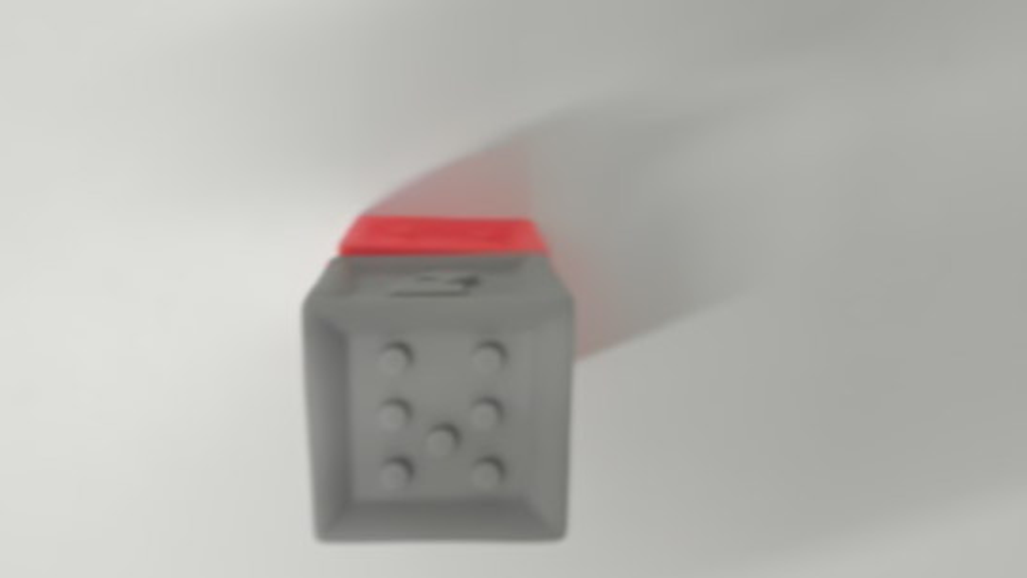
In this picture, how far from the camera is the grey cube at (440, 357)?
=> 200 millimeters
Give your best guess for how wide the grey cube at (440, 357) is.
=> 55 millimeters
